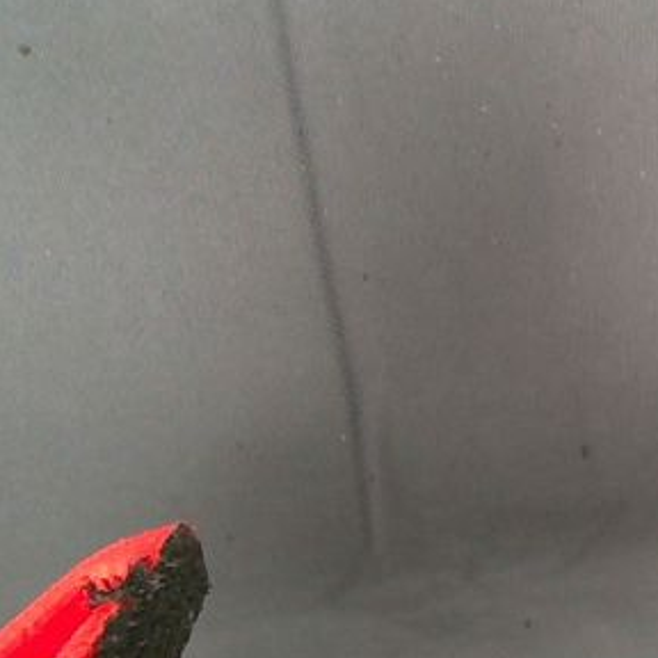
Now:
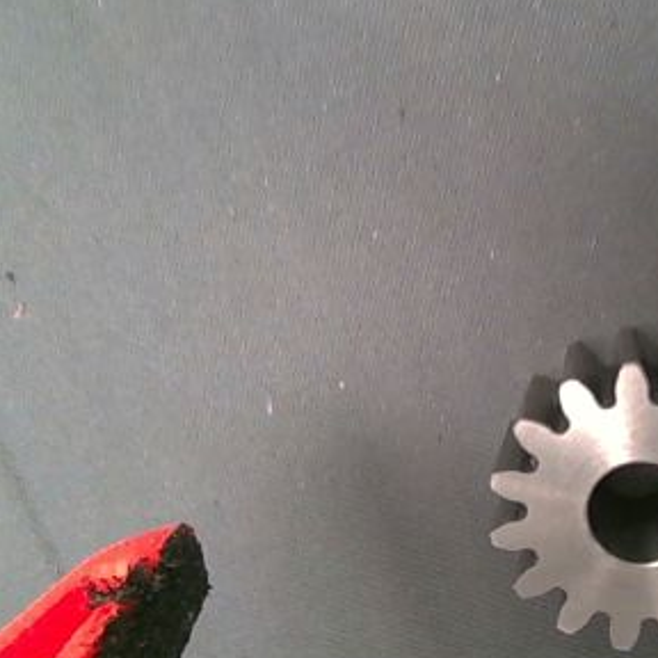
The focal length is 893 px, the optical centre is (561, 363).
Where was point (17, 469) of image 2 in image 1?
out of view
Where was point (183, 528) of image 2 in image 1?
on the gripper
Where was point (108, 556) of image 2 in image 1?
on the gripper
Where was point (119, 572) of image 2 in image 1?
on the gripper
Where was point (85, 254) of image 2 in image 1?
out of view
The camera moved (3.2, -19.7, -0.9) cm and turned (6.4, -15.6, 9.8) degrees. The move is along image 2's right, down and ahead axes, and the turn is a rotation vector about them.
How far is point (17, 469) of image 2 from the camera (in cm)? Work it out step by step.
Match in image 1: out of view, so can't triangulate
Estimated depth ≈ 14.9 cm
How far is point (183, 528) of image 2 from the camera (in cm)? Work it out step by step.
Match in image 1: it moves with the camera, so can't triangulate
Estimated depth ≈ 9.3 cm
